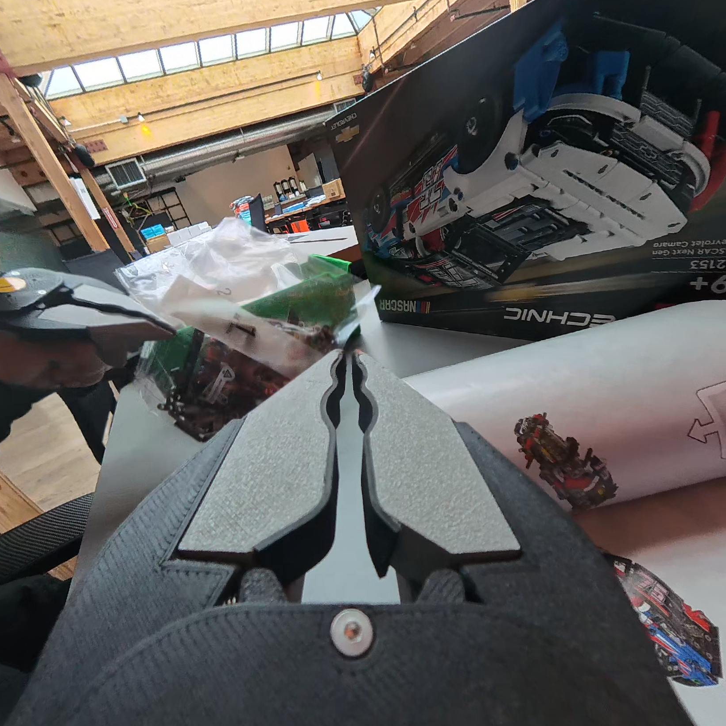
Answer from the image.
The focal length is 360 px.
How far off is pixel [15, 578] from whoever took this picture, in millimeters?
I'd estimate 318 millimeters.
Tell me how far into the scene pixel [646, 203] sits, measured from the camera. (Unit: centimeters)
I'd say 27.1 centimeters.
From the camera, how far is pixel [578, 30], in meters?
Around 0.256 meters.
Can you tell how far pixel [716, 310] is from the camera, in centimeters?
21.2 centimeters, roughly.
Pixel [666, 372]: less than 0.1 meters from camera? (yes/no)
no
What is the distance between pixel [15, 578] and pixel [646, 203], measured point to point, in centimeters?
That's roughly 62.8 centimeters.
